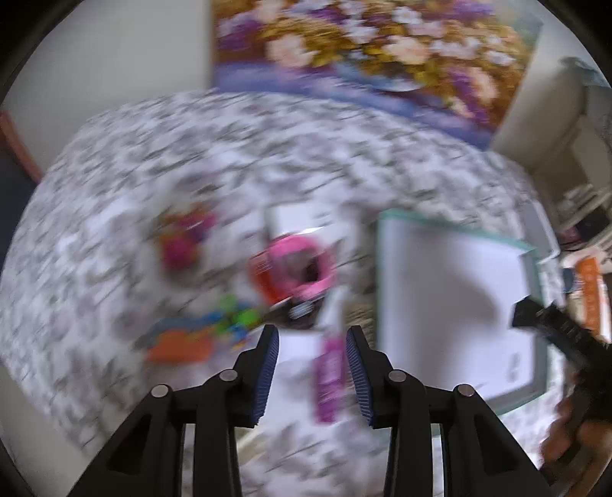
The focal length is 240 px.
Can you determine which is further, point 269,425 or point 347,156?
point 347,156

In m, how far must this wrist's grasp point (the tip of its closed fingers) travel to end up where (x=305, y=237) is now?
0.10

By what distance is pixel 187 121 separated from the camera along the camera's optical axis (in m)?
0.32

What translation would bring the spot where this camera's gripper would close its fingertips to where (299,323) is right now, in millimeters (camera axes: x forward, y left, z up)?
(62, 8, -11)

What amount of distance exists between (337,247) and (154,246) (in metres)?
0.21

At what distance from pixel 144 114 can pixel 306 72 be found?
352 mm

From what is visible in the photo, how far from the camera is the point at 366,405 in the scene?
73 millimetres

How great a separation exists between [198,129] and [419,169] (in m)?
0.36

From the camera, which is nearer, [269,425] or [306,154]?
[269,425]

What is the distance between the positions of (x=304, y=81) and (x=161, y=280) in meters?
0.41

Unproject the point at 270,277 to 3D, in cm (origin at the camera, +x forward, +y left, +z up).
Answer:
(20.9, 3.5, -0.8)

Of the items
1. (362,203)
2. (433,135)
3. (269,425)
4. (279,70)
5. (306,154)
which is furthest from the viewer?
(433,135)

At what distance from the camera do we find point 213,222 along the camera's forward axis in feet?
0.80

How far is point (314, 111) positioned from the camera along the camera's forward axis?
337mm

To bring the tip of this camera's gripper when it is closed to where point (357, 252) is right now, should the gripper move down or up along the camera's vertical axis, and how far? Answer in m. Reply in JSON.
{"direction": "up", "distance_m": 0.052}

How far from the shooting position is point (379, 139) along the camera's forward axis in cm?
32.2

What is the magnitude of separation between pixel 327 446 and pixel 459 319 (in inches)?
7.73

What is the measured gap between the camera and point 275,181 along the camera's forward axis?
0.27m

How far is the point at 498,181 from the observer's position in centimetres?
33.4

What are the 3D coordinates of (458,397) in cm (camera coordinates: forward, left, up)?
(6.2, -5.2, -4.5)

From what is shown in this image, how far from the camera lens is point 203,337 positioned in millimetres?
184

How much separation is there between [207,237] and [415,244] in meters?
0.24

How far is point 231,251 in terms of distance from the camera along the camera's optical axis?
0.24m

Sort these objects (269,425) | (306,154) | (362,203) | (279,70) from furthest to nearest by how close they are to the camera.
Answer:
(279,70)
(306,154)
(362,203)
(269,425)

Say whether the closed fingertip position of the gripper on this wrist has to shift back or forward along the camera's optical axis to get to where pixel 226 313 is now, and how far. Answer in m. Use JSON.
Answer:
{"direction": "forward", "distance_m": 0.049}

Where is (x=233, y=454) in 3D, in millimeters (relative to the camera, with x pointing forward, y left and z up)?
(47, 21, -51)

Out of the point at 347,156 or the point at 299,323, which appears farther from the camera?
the point at 347,156
